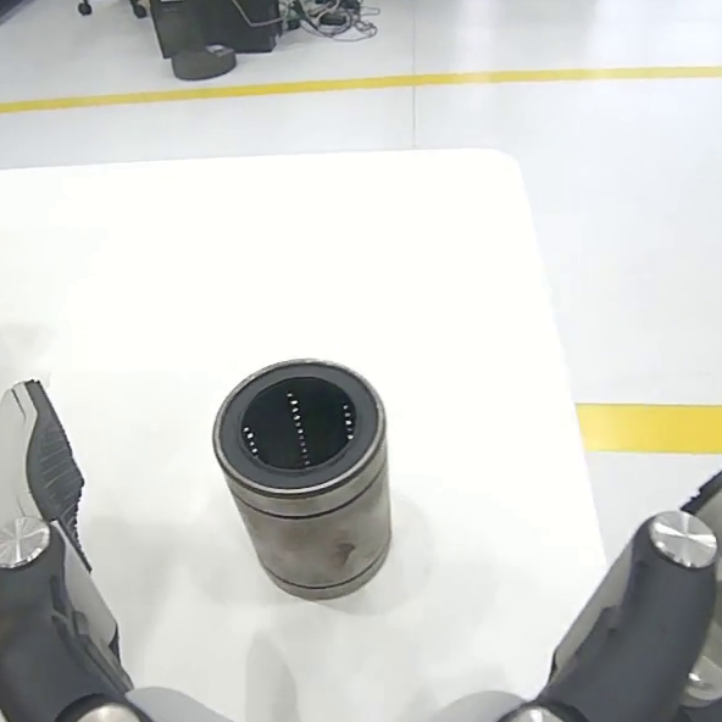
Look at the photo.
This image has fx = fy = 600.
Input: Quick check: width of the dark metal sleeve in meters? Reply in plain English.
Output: Around 0.046 m across.
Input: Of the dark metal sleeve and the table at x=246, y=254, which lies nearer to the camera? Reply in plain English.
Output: The dark metal sleeve.
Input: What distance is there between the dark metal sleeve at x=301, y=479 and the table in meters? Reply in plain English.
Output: Estimated: 0.213 m.
